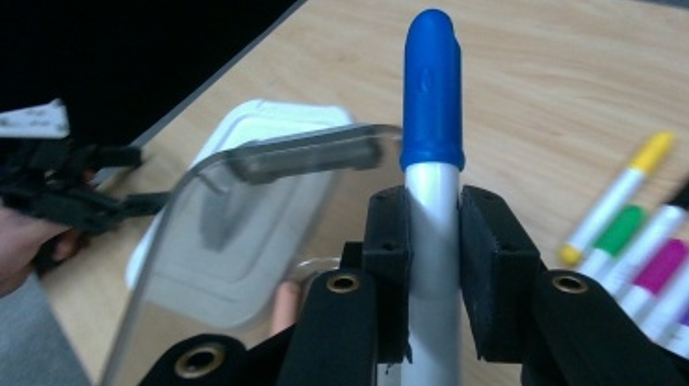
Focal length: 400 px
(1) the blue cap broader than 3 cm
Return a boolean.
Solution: False
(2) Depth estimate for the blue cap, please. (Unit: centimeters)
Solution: 11.4 cm
